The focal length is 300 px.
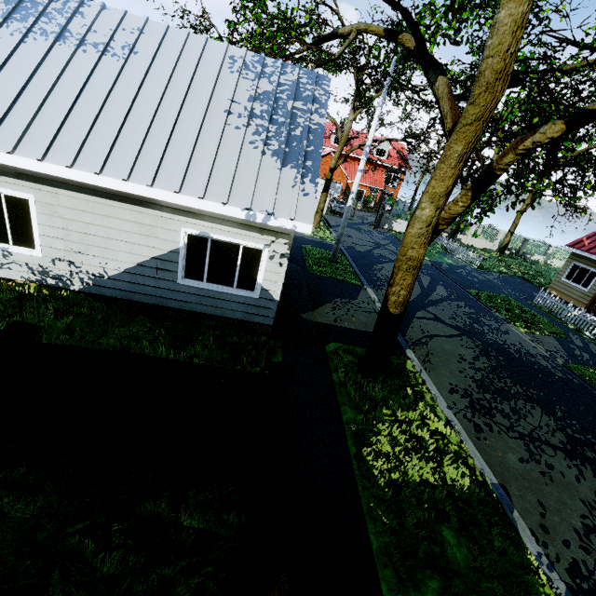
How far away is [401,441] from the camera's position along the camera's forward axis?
5875mm

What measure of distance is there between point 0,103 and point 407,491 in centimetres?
1032

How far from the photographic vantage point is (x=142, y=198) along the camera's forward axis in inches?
251

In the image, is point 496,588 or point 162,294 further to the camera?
point 162,294

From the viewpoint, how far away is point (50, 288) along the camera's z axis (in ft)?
23.6

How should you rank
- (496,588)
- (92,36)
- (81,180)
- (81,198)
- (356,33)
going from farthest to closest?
(356,33) → (92,36) → (81,198) → (81,180) → (496,588)

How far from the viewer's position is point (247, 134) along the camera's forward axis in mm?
6816

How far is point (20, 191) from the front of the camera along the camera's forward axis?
6.20 m

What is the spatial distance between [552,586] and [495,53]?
26.5ft

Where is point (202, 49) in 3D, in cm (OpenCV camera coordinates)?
(-236, -615, 738)

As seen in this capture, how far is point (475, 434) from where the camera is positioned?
6.89 m

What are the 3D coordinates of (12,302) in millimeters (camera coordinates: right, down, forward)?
(-6263, 92, 6539)

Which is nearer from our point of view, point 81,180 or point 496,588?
point 496,588

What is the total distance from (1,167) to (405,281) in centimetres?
859

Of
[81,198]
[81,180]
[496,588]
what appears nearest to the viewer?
[496,588]

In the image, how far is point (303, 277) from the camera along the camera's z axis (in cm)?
1252

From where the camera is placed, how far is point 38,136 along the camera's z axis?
5711mm

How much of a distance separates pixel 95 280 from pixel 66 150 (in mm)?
2837

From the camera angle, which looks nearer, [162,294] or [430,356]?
[162,294]

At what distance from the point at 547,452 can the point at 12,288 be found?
1315cm

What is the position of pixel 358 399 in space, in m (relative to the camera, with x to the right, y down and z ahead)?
(1.39, 2.30, 6.77)

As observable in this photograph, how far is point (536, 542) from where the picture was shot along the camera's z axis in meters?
4.96

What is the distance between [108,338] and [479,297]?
58.5 feet
